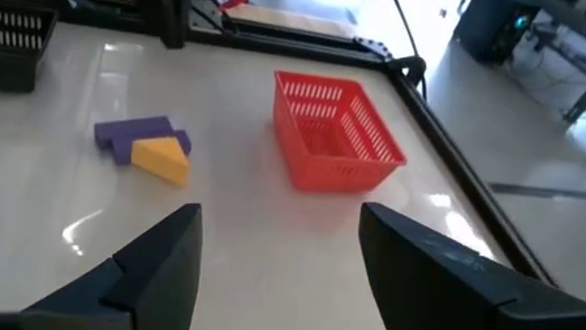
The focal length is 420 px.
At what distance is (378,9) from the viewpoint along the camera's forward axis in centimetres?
346.2

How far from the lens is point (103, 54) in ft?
1.69

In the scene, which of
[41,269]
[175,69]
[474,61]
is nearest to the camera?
[41,269]

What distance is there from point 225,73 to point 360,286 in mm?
333

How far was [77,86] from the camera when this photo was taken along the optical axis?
1.484ft

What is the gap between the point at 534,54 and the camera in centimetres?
339.1

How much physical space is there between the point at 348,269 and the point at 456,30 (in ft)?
11.40

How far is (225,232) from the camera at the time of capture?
369mm

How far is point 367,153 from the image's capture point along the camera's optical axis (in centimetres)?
48.0

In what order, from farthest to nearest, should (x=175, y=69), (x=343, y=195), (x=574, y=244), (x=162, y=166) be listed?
(x=574, y=244), (x=175, y=69), (x=343, y=195), (x=162, y=166)

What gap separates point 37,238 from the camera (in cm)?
30.7

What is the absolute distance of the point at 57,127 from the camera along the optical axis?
39.9cm

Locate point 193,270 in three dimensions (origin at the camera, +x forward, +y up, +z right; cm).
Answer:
(9.2, -2.3, -2.2)

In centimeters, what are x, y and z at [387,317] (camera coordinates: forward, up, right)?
(9.5, -3.3, 2.0)

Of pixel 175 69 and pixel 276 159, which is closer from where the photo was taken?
pixel 276 159

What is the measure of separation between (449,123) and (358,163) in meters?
2.17

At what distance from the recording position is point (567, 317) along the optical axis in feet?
0.17

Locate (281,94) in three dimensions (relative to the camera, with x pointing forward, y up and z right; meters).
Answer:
(0.469, 0.078, -0.013)

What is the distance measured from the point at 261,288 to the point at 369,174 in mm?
163

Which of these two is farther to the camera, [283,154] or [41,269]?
[283,154]

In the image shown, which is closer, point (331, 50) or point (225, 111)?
point (225, 111)

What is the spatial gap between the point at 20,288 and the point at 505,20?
342.3 cm

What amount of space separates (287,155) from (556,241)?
6.126ft
